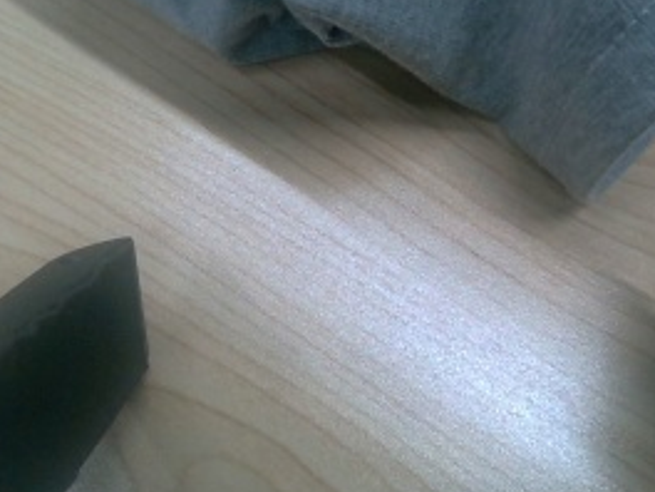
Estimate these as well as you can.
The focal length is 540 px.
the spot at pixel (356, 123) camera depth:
4.6 inches
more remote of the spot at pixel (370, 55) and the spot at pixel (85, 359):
the spot at pixel (370, 55)
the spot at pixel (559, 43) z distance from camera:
3.4 inches
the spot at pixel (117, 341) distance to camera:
3.1 inches
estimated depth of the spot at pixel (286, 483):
3.5 inches
